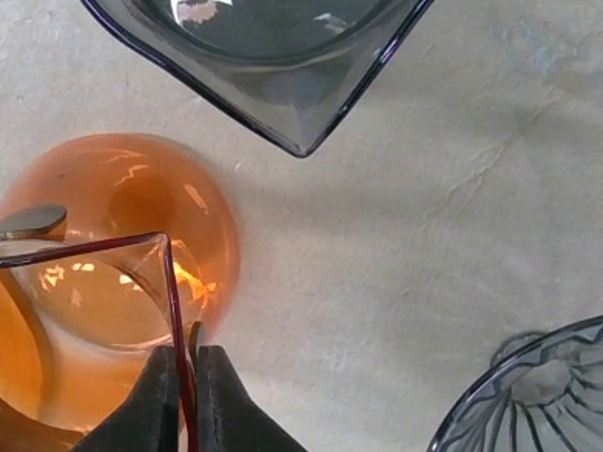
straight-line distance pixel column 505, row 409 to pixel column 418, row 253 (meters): 0.07
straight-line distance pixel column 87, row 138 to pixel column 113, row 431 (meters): 0.17
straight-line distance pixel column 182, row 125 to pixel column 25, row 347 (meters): 0.11
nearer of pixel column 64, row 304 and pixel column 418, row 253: pixel column 64, row 304
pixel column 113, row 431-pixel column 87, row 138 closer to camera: pixel column 113, row 431
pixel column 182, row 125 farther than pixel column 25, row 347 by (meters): 0.08
